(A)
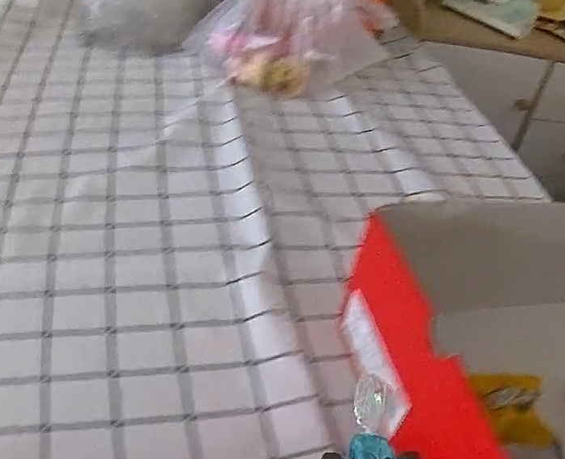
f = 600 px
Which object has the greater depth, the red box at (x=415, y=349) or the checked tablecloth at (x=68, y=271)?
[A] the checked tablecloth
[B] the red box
A
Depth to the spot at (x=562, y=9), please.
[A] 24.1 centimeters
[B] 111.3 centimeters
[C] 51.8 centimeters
B
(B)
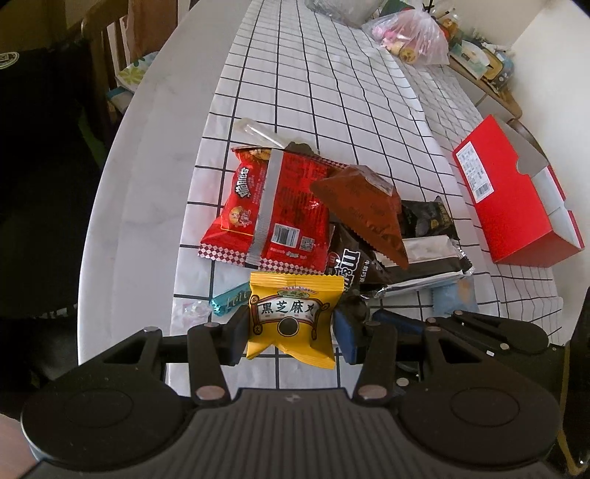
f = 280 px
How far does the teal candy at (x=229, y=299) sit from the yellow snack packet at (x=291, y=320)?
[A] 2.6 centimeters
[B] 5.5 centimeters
B
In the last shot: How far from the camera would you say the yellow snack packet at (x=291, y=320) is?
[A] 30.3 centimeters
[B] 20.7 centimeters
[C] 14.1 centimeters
C
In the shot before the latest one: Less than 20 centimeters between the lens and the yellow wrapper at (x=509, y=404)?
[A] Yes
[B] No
B
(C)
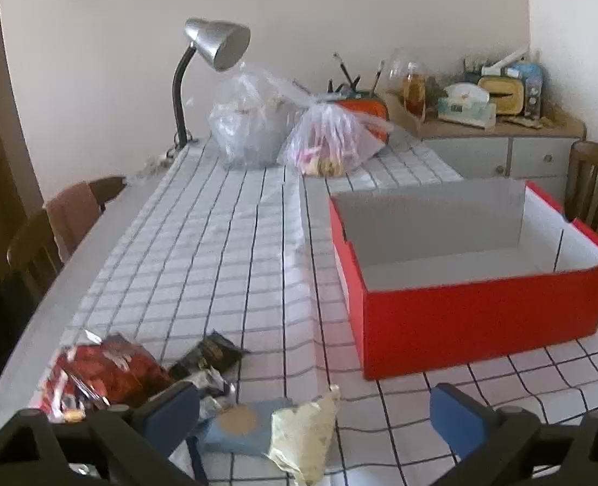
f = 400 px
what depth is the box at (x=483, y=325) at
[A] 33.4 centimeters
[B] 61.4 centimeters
A
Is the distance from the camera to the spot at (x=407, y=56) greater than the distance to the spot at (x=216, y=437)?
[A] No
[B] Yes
B
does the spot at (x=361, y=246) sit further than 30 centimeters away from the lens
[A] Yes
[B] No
A
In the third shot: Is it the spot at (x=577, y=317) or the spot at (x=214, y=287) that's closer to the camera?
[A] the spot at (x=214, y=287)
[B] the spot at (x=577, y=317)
B
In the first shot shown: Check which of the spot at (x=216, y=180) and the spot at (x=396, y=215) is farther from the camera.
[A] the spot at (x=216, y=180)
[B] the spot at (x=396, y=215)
A
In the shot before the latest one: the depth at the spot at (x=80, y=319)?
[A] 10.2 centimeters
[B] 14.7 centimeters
B
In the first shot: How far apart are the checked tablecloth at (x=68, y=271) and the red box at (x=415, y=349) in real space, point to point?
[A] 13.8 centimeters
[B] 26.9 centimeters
B
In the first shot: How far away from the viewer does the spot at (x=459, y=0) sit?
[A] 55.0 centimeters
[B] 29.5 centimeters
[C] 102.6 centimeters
C
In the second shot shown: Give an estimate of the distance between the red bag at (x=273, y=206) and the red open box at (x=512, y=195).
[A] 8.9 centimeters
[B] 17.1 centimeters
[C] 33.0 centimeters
C
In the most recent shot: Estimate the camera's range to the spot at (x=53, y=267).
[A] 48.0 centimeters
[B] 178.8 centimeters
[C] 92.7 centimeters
C
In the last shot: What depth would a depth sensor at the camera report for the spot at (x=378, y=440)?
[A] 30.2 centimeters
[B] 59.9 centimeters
A
